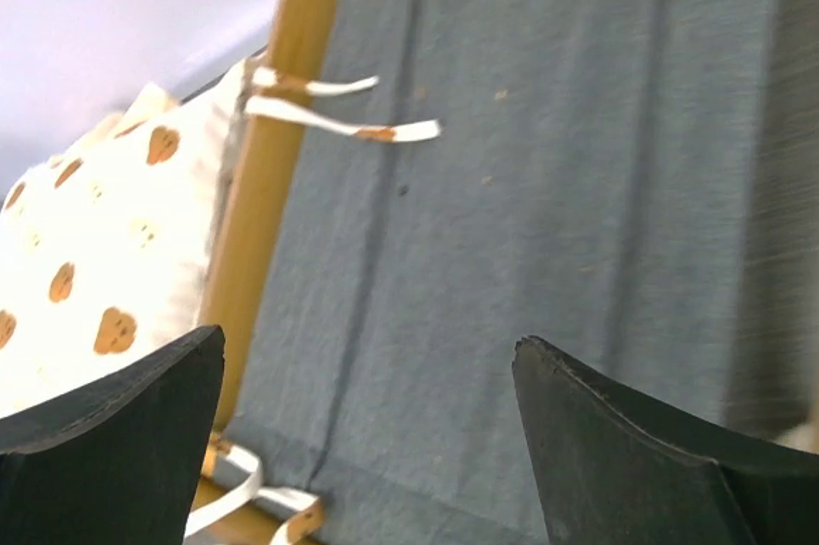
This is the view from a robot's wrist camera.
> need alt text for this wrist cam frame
Two dark gripper fingers over a grey fabric surface, with a wooden rail and patterned cream padding on the left.
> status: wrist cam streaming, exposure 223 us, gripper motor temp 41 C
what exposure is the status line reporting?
223 us
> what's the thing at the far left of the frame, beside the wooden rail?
It's a cream padded fabric piece with a brown bear-like print, tied on with straps.
> left or right for the grey fabric at (x=530, y=192)
Format: JSON
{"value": "right"}
> Distance the end effector must still advance to draw level with the grey fabric at (x=530, y=192)? (Unit: millimeters) Format: JSON
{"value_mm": 143}
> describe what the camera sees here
The view looks past two dark gripper fingers at a creased grey fabric surface with a few small specks on it, bordered on the left by a wooden rail with white ties and printed cream padding.
